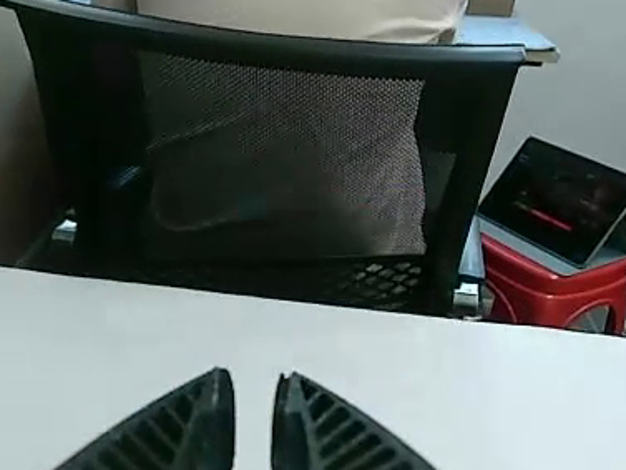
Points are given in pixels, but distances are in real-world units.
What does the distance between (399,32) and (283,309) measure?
412 millimetres

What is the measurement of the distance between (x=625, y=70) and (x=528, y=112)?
267mm

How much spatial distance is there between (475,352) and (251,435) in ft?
0.617

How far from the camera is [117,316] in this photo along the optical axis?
51.9cm

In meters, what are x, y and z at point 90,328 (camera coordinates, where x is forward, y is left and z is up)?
(0.504, 0.152, -0.064)

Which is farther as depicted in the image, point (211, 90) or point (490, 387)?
point (211, 90)

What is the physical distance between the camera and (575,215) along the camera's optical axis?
66.71 inches

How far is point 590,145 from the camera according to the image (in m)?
2.219

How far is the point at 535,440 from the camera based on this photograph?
1.564 feet

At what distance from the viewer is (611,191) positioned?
1643 millimetres

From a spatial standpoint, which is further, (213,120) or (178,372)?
(213,120)

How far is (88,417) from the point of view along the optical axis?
0.431m

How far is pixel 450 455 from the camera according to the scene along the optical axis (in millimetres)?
451

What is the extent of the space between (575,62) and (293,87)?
5.282 ft

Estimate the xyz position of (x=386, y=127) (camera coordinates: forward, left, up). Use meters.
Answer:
(0.746, -0.072, 0.106)

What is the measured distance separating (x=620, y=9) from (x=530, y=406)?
1824 millimetres

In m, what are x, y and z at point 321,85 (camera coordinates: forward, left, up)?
(0.720, -0.008, 0.142)

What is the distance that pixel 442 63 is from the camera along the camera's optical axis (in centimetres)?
65.1

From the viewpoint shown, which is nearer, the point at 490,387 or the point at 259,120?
the point at 490,387

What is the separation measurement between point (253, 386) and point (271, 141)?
1.101 ft

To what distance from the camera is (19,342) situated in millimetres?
483
